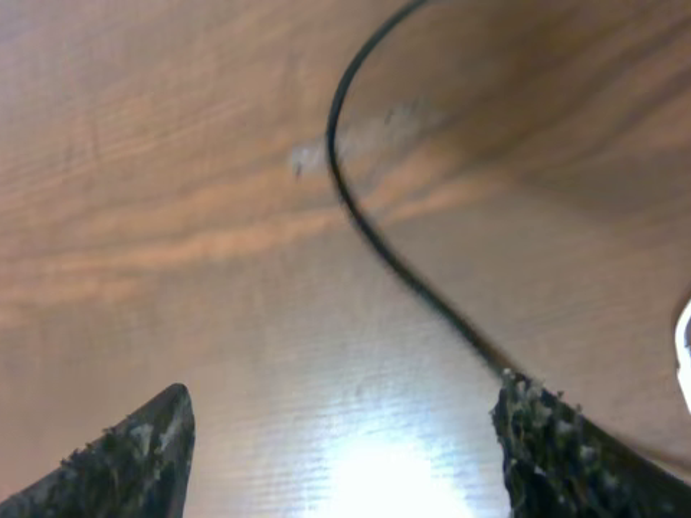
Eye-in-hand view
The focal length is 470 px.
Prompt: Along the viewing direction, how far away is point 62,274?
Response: 29.6 centimeters

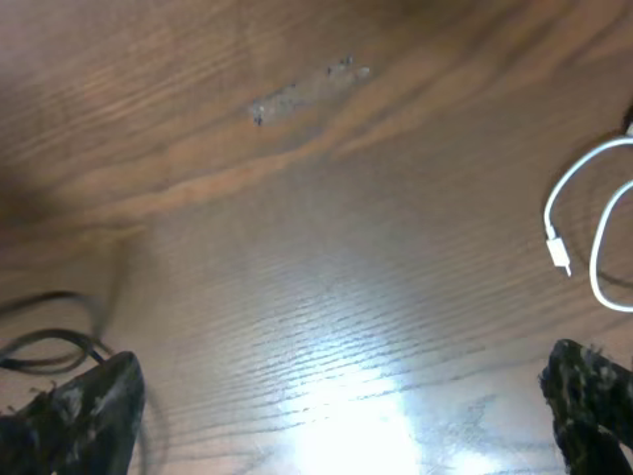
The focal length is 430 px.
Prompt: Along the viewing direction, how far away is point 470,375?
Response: 27.4 centimeters

